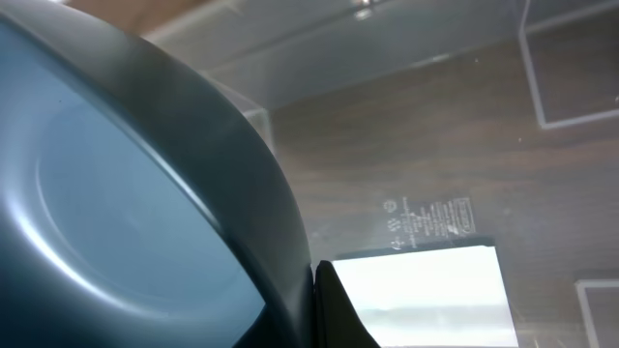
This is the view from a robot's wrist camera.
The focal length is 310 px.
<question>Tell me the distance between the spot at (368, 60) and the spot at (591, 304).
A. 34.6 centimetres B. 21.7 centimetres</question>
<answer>B. 21.7 centimetres</answer>
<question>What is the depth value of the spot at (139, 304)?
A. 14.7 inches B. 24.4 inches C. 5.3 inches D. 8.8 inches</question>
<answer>C. 5.3 inches</answer>
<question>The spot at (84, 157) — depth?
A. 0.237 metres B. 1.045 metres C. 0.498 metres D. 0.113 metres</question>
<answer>D. 0.113 metres</answer>
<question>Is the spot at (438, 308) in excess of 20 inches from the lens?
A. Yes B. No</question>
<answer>B. No</answer>
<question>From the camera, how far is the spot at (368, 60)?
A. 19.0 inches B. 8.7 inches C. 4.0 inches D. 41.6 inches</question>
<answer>B. 8.7 inches</answer>
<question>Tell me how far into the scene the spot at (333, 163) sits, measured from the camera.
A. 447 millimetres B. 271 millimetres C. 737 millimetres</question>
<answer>B. 271 millimetres</answer>
